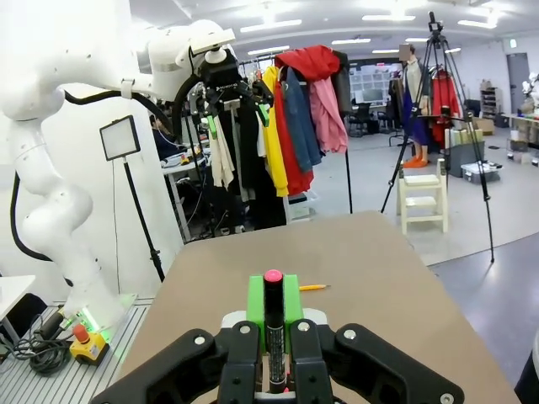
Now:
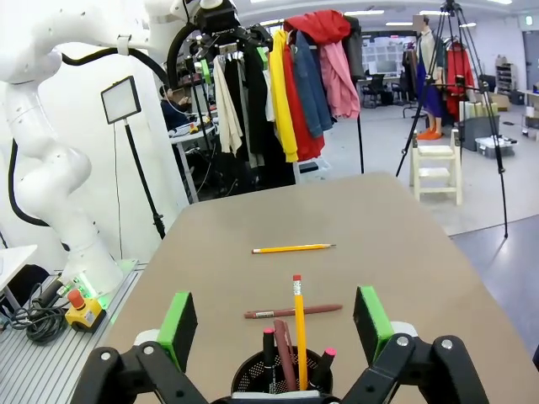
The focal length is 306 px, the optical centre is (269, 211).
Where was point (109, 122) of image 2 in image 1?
[107, 159]
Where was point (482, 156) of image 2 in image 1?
[467, 183]
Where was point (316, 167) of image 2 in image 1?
[304, 198]
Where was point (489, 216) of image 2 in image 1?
[475, 242]
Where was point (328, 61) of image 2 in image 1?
[317, 96]
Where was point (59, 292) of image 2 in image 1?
[62, 325]
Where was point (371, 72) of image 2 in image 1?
[358, 101]
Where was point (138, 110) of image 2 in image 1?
[137, 150]
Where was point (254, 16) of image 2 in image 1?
[245, 45]
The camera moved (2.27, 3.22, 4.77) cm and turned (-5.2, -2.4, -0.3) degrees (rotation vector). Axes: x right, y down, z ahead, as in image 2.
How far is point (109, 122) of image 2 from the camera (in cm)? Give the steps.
Same point in image 1: (107, 159)
Lens distortion: too large to triangulate
Estimated depth ~ 93.7 cm
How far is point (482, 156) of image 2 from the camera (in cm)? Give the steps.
Same point in image 1: (467, 183)
Lens distortion: too large to triangulate
Estimated depth ~ 300.8 cm
